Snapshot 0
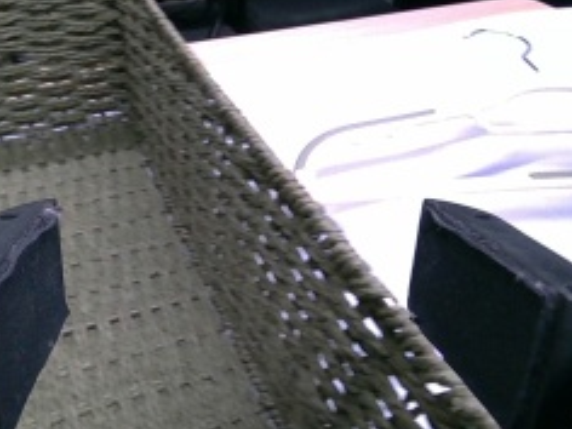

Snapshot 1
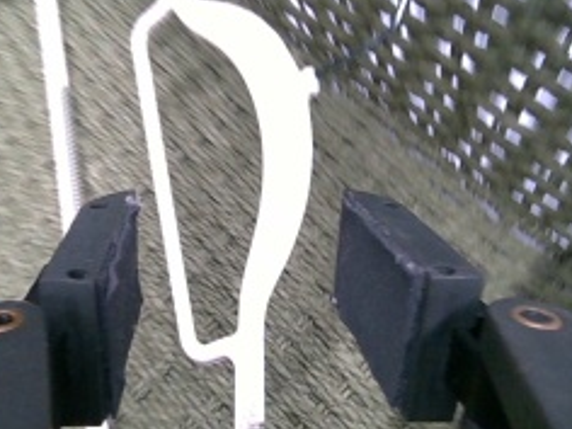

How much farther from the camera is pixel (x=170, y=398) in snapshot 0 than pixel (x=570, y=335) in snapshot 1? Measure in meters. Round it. 0.16 metres
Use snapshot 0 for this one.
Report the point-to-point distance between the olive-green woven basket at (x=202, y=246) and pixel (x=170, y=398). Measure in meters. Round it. approx. 0.09 metres
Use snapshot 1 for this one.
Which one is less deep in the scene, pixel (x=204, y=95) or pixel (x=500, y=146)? pixel (x=500, y=146)
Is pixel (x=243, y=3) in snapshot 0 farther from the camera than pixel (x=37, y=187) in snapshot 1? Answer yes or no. yes
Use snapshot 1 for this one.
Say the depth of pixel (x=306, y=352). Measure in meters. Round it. approx. 0.22 metres
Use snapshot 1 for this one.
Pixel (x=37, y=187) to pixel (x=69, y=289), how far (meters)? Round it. approx. 0.19 metres
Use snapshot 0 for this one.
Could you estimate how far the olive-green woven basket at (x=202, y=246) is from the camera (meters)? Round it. approx. 0.29 metres
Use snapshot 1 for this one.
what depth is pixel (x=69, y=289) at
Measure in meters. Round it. approx. 0.07 metres
